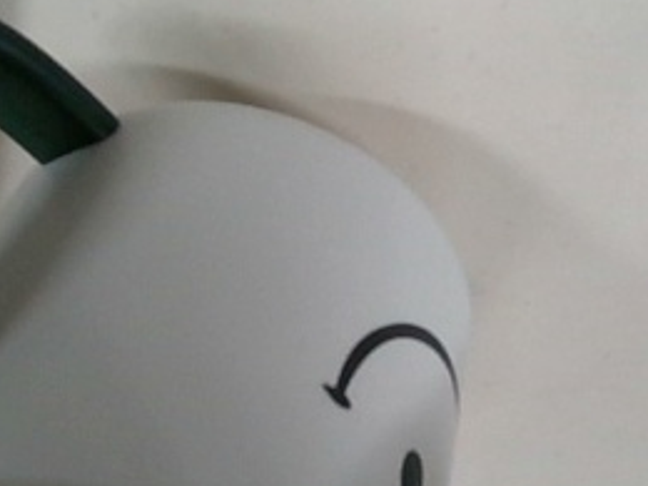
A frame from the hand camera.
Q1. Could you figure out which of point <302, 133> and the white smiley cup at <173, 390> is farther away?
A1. point <302, 133>

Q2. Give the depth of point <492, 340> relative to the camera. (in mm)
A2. about 208 mm

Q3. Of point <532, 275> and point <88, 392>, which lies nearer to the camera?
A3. point <88, 392>

